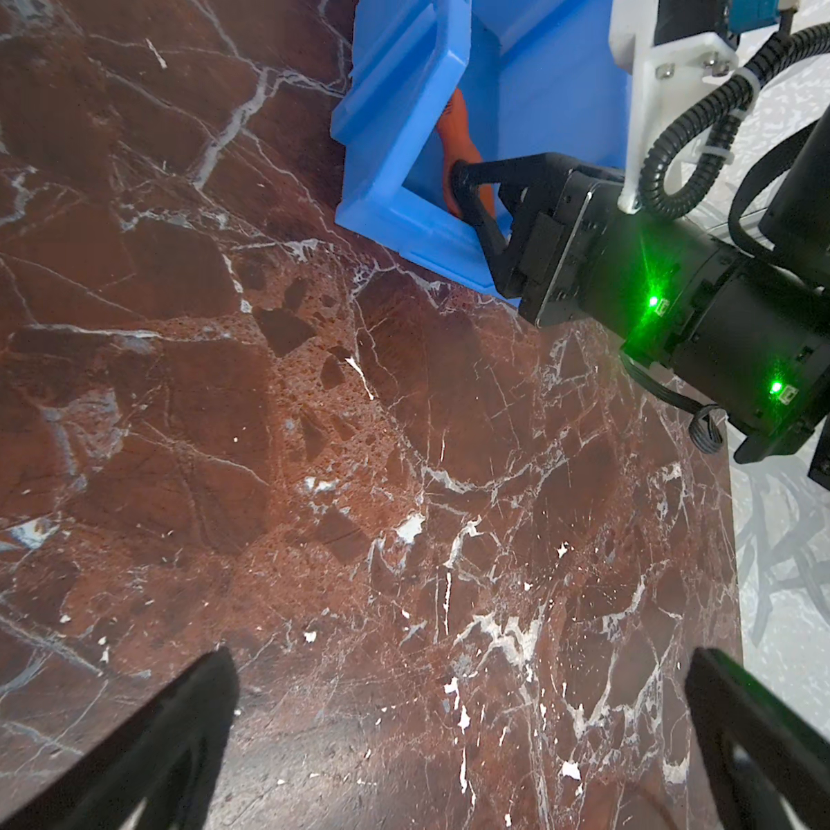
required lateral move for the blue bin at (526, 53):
right
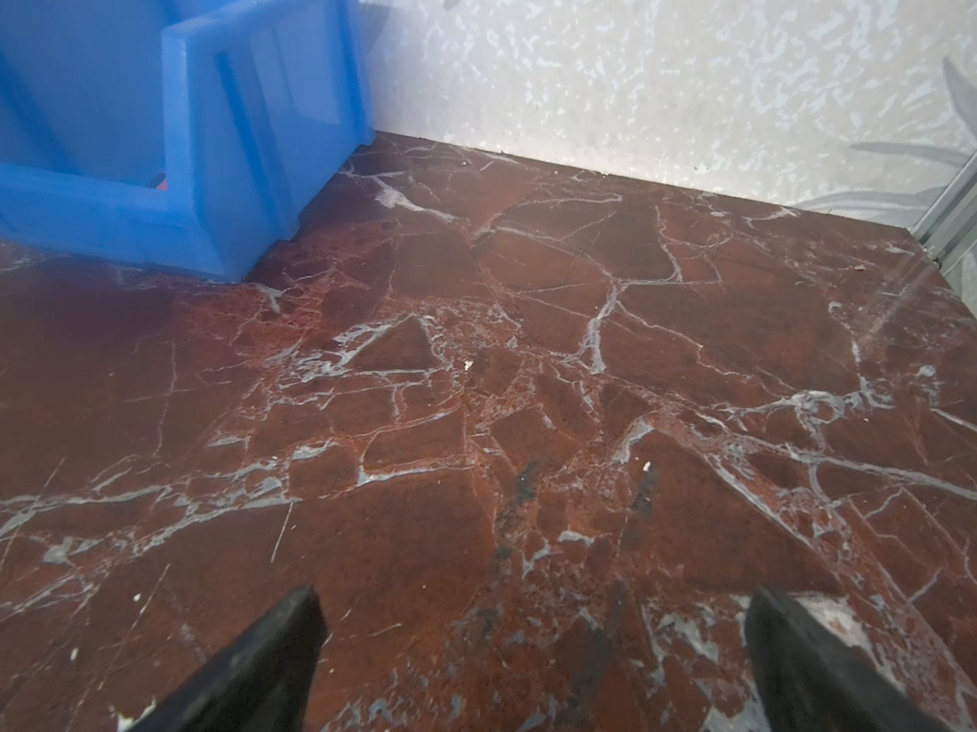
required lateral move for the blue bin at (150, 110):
left
